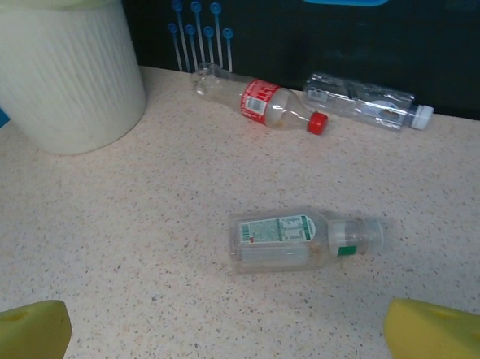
Q: How deep is the red-labelled bottle seen at x=264, y=101 relative to the fingertips, in the gripper's pointing direction? [centimeters]
A: 41.3 cm
Q: How far is the red-labelled bottle seen at x=264, y=101 displaced sideways from the gripper fingers? [centimeters]
A: Right by 6.1 cm
